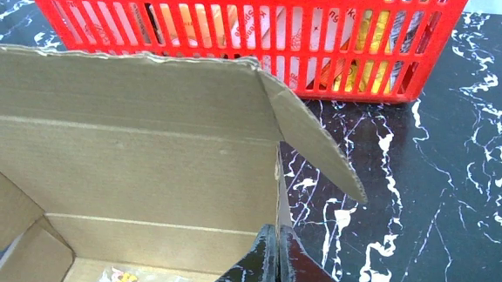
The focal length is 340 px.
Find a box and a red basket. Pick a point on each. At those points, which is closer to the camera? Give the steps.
Box: pixel (140, 158), depth ≈ 16.0 cm
Red basket: pixel (364, 41), depth ≈ 32.4 cm
Depths: 16.0 < 32.4
Closer to the camera: box
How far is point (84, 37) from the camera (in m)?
0.340
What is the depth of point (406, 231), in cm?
28.2
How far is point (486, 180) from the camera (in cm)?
31.7
